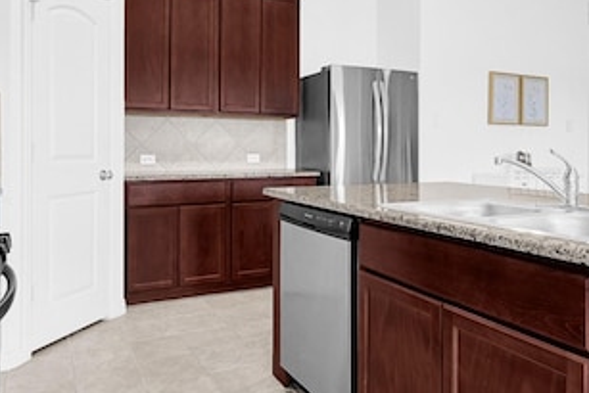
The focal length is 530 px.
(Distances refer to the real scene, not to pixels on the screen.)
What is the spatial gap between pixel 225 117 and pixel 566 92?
364cm

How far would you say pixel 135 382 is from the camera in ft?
8.57

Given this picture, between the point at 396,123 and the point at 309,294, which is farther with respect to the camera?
the point at 396,123

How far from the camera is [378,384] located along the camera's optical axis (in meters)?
1.84

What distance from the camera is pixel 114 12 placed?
3.28 metres

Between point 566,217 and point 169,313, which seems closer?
point 566,217

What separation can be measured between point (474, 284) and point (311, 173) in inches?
120

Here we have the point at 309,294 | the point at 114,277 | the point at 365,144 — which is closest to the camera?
the point at 309,294

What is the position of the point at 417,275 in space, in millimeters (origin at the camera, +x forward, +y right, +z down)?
(1604, 366, 226)

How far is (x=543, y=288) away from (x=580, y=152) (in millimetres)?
5166

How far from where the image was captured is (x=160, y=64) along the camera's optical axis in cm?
385

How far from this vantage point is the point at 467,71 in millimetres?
4882

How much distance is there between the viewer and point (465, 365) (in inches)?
56.8

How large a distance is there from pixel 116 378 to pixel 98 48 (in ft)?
6.15

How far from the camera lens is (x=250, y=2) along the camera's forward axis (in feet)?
13.6

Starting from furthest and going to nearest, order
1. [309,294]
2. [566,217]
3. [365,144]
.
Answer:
[365,144], [309,294], [566,217]

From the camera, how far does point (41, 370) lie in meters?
2.74

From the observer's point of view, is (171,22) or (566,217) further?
(171,22)

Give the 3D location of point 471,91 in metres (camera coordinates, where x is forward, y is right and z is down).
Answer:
(4.92, 1.67, -1.01)

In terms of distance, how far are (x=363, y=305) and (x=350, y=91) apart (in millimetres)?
2656

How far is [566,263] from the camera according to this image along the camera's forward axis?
3.78 feet

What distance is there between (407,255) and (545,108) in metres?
4.49

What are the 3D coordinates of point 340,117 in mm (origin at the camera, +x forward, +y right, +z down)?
(4222, 375, -643)
